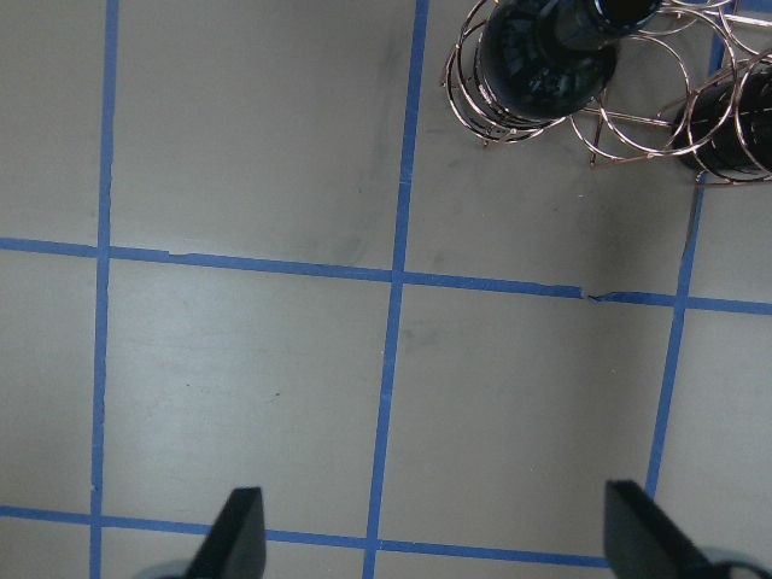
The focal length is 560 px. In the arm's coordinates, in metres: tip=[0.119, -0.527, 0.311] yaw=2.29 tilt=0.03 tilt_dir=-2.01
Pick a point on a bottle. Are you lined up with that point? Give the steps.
Bottle: at (548, 51)
Going straight down, the gripper lands at: (408, 333)
Error right in the picture ≈ 0.066 m
Error up in the picture ≈ 0.163 m
Picture right, in the arm's axes = (cos(yaw), sin(yaw)) = (cos(2.29), sin(2.29)) = (-0.659, 0.752)
Picture up, in the arm's axes = (-sin(yaw), cos(yaw)) = (-0.752, -0.659)
Move = error right * picture right + error up * picture up = 0.066 * (-0.659, 0.752) + 0.163 * (-0.752, -0.659) = (-0.166, -0.058) m
Goal = tip + move = (0.119, -0.527) + (-0.166, -0.058) = (-0.047, -0.585) m
Distance to move = sqrt((-0.166)^2 + (-0.058)^2) = 0.176 m
Lined up (within 0.02 m)? 0.176 >= 0.02, so no
